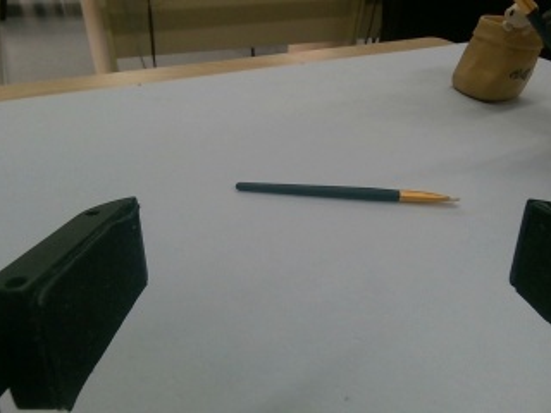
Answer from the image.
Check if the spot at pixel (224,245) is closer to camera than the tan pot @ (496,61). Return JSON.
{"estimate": true}
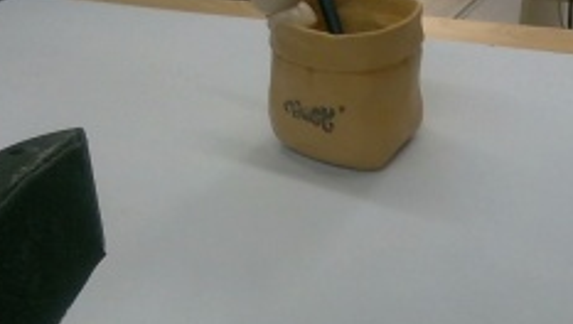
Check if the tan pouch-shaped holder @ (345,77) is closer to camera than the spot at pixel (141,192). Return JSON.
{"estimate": true}
